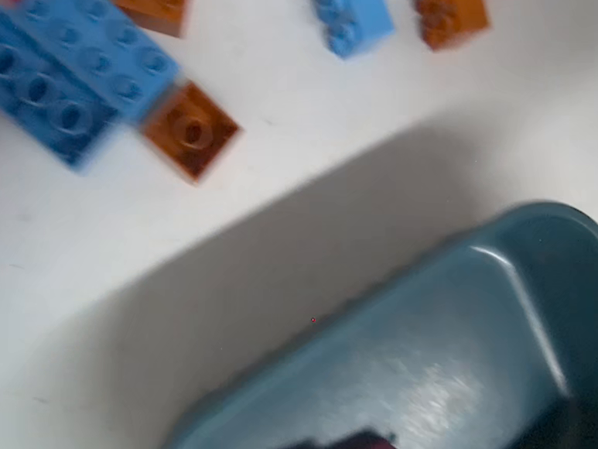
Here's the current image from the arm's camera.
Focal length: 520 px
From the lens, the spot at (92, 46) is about 227 mm away.
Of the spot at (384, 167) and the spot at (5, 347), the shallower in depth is the spot at (5, 347).
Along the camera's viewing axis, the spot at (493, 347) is 292 mm out.
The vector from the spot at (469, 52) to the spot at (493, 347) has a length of 159 mm.
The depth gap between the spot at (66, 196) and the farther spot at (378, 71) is 43 mm.
